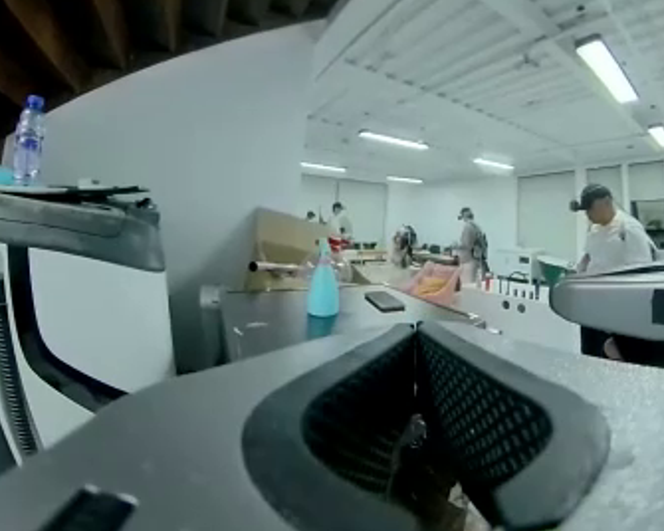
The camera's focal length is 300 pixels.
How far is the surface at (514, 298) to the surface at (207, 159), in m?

3.08 metres

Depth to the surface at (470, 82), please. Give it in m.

2.44 metres

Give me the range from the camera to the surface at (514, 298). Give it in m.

2.90 metres

